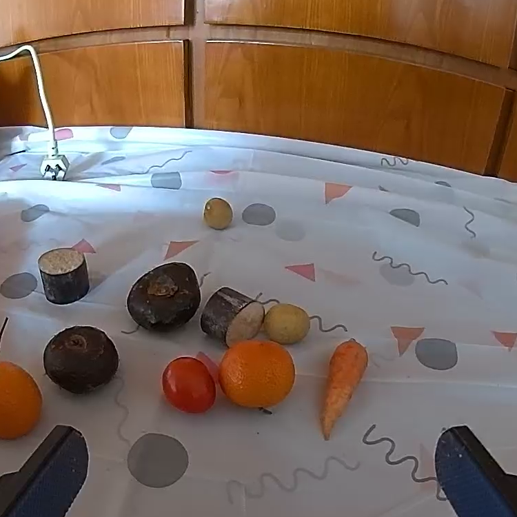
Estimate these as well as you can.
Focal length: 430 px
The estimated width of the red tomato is 28 millimetres.
